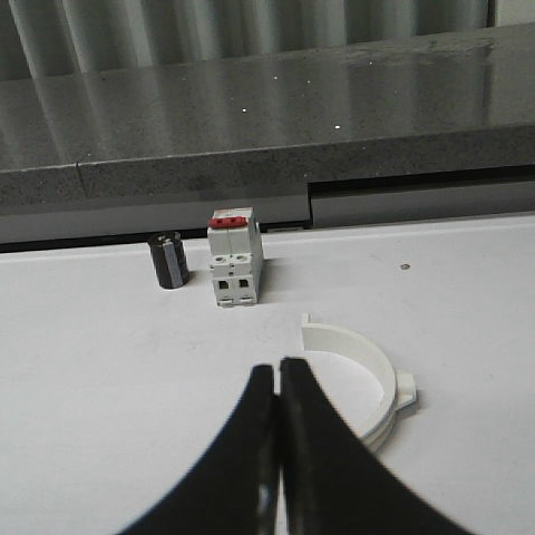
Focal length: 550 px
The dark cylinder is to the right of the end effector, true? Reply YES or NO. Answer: NO
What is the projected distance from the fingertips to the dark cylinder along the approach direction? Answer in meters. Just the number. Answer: 0.361
